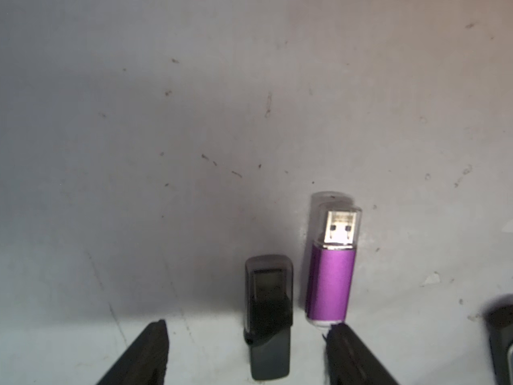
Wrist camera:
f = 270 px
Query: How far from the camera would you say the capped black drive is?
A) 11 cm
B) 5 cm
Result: A
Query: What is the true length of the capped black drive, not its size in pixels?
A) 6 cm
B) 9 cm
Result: A
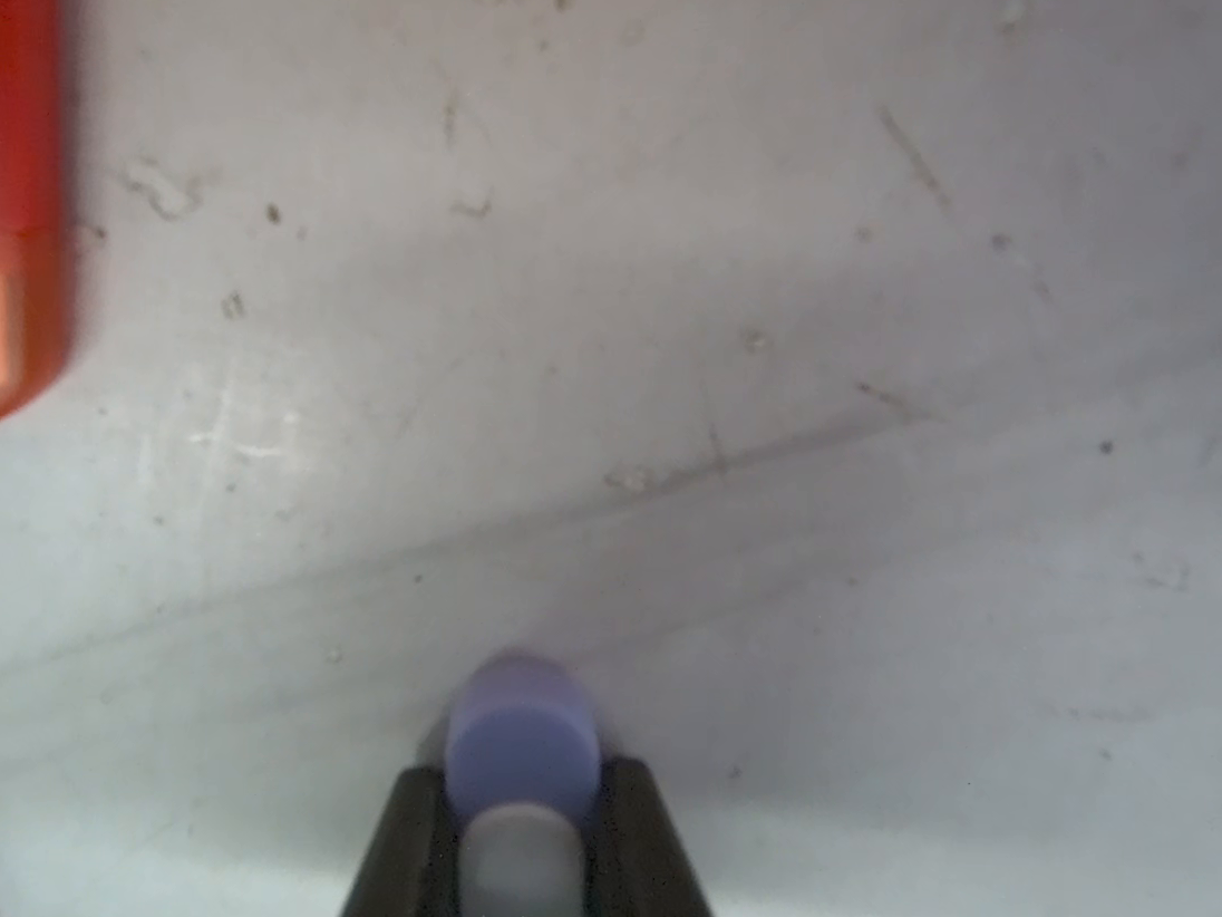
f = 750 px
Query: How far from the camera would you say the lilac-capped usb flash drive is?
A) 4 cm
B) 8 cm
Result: B
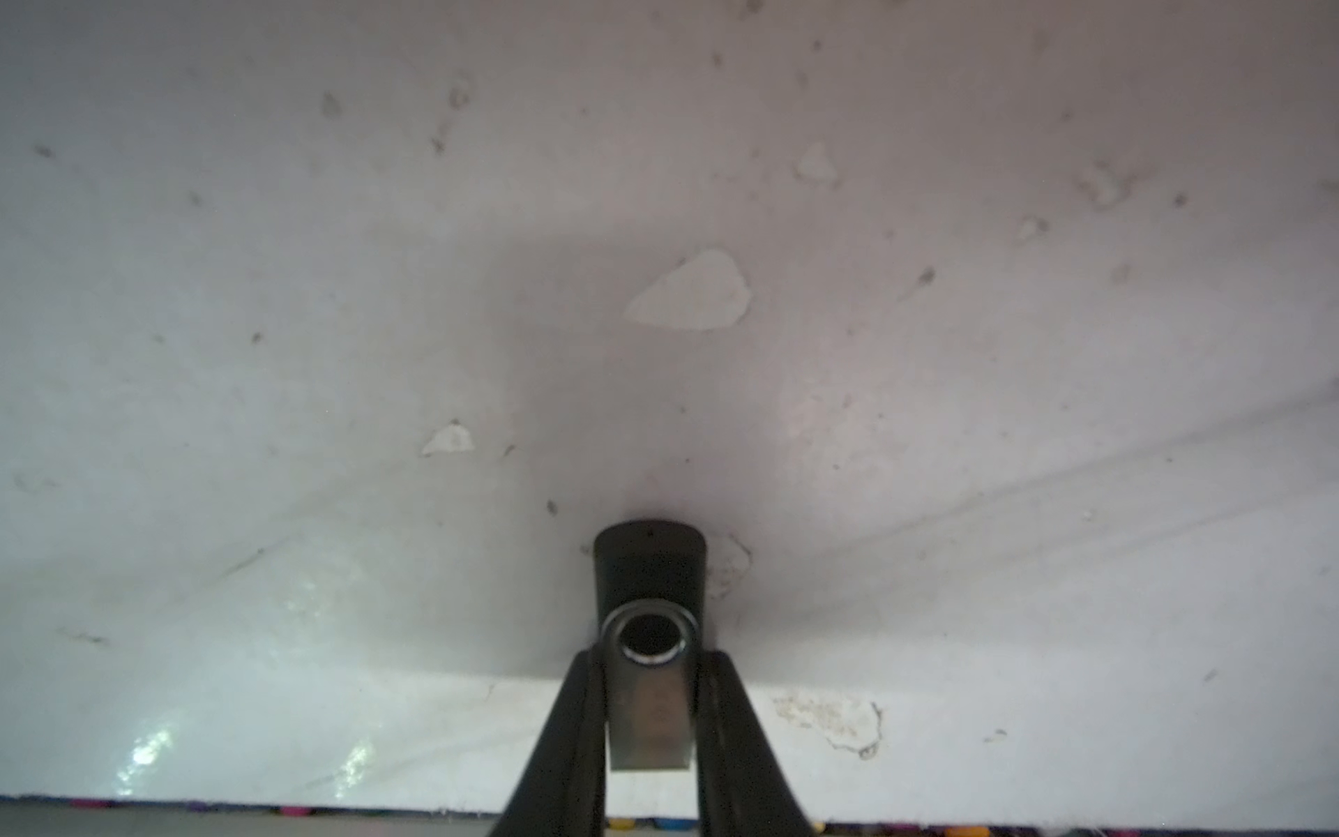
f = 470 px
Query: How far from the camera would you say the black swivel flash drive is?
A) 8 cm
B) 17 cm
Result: A
